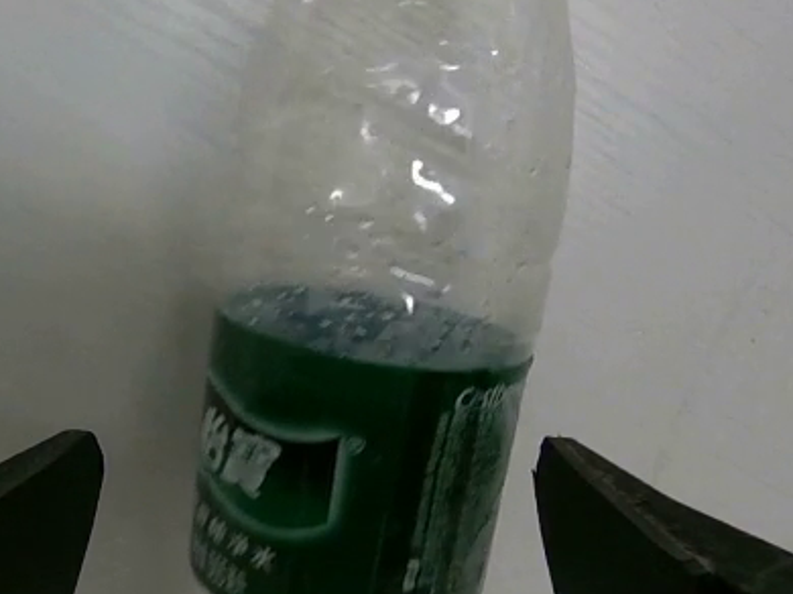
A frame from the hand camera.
The direction from the dark green label to the bottle in the image: down or up? Return JSON.
Answer: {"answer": "up"}
Relative to the gripper, is the bottle on the right? Return JSON.
Answer: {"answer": true}
